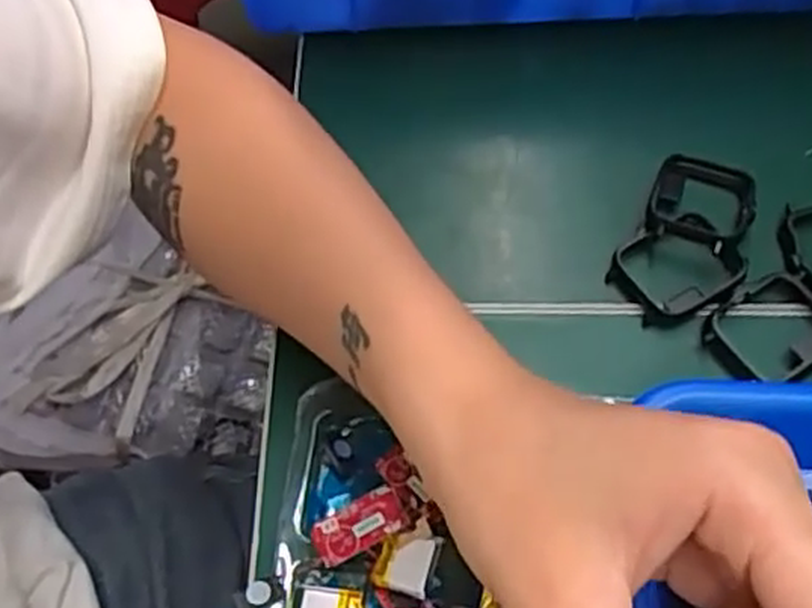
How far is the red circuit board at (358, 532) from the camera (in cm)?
28.5
